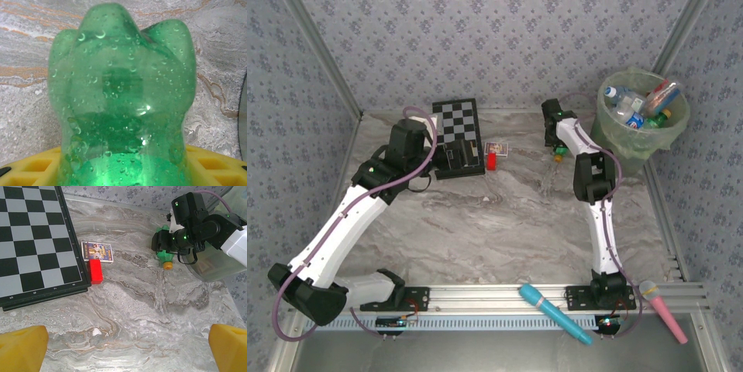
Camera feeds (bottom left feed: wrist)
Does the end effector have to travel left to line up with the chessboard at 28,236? yes
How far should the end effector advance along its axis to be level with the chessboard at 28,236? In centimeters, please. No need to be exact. 29
